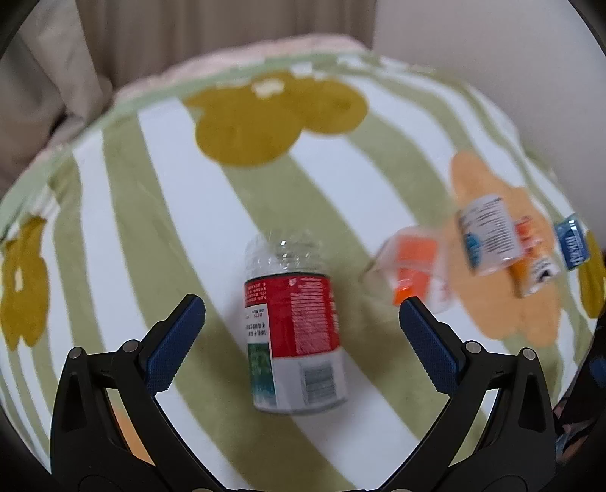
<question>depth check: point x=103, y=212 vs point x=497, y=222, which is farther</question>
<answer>point x=103, y=212</answer>
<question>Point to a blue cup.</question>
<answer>No blue cup visible.</answer>
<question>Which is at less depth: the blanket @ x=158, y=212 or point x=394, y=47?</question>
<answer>blanket @ x=158, y=212</answer>
